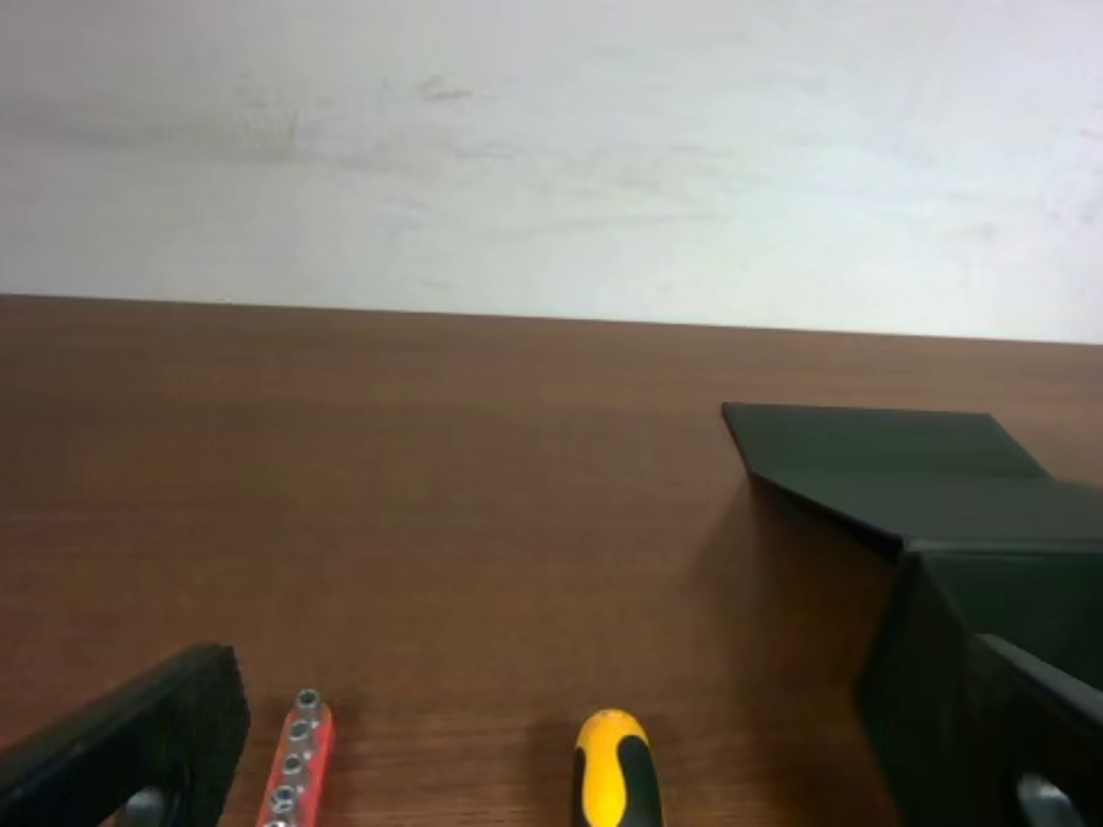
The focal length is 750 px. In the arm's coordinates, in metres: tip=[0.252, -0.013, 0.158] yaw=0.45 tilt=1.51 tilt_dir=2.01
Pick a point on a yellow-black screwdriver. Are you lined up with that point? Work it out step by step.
Yellow-black screwdriver: pixel (612, 773)
Going straight down, the gripper lands: below the picture
Error right in the picture ≈ 0.018 m
Error up in the picture ≈ 0.083 m
Picture right, in the arm's axes = (cos(yaw), sin(yaw)) = (cos(0.45), sin(0.45)) = (0.900, 0.435)
Picture up, in the arm's axes = (-sin(yaw), cos(yaw)) = (-0.435, 0.900)
Move = error right * picture right + error up * picture up = 0.018 * (0.900, 0.435) + 0.083 * (-0.435, 0.900) = (-0.020, 0.083) m
Goal = tip + move = (0.252, -0.013) + (-0.020, 0.083) = (0.232, 0.070) m
Distance to move = sqrt((-0.020)^2 + 0.083^2) = 0.085 m
Lined up (within 0.02 m)? 0.085 >= 0.02, so no
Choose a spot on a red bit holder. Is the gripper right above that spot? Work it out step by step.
Red bit holder: pixel (295, 766)
Going straight down, the gripper lands: below the picture
Error right in the picture ≈ -0.086 m
Error up in the picture ≈ 0.088 m
Picture right, in the arm's axes = (cos(yaw), sin(yaw)) = (cos(0.45), sin(0.45)) = (0.900, 0.435)
Picture up, in the arm's axes = (-sin(yaw), cos(yaw)) = (-0.435, 0.900)
Move = error right * picture right + error up * picture up = -0.086 * (0.900, 0.435) + 0.088 * (-0.435, 0.900) = (-0.116, 0.042) m
Goal = tip + move = (0.252, -0.013) + (-0.116, 0.042) = (0.136, 0.029) m
Distance to move = sqrt((-0.116)^2 + 0.042^2) = 0.123 m
Lined up (within 0.02 m)? 0.123 >= 0.02, so no
